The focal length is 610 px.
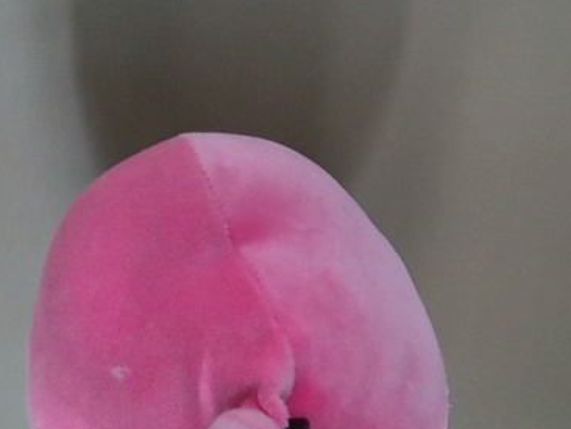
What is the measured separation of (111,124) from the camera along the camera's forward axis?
0.30m

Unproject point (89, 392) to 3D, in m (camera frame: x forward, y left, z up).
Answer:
(0.169, 0.055, -0.050)

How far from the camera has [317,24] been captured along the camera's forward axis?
0.985 feet

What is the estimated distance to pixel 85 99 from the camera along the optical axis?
29.2 centimetres

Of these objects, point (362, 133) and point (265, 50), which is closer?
point (265, 50)

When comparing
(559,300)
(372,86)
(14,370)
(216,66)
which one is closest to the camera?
(216,66)

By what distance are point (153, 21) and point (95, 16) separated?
2.6 cm

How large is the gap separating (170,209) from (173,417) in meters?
0.06

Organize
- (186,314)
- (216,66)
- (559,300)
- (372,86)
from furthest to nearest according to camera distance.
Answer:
(559,300), (372,86), (216,66), (186,314)

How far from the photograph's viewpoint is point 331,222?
0.19 meters

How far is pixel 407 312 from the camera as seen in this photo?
0.20m

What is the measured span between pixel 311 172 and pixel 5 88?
16.9 centimetres

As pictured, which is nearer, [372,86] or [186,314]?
[186,314]

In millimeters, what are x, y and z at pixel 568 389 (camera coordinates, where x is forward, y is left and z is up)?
(478, -229, -142)

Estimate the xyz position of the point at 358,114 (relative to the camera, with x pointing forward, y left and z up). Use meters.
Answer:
(0.327, -0.039, 0.054)

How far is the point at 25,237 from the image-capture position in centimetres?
31.7

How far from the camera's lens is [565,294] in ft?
1.40

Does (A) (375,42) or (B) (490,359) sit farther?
(B) (490,359)

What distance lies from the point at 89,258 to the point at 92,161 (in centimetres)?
15.2

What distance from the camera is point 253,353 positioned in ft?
0.53

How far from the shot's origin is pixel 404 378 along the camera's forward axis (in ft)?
0.61

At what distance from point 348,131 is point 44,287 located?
0.19 m

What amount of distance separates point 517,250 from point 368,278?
24.4 centimetres
